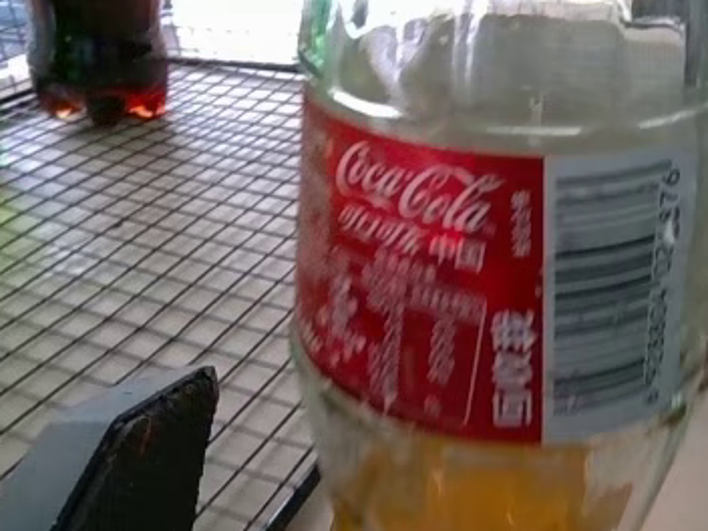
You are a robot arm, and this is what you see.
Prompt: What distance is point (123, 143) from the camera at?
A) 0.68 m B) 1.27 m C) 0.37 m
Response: C) 0.37 m

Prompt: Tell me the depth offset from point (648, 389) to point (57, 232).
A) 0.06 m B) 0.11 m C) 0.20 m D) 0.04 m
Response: C) 0.20 m

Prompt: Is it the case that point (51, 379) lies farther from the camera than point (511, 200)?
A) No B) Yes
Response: B) Yes

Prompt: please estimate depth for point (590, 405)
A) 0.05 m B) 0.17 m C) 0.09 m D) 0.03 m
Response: C) 0.09 m

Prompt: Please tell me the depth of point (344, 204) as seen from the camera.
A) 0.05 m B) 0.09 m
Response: B) 0.09 m

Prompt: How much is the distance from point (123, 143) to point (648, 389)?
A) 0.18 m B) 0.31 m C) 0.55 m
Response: B) 0.31 m

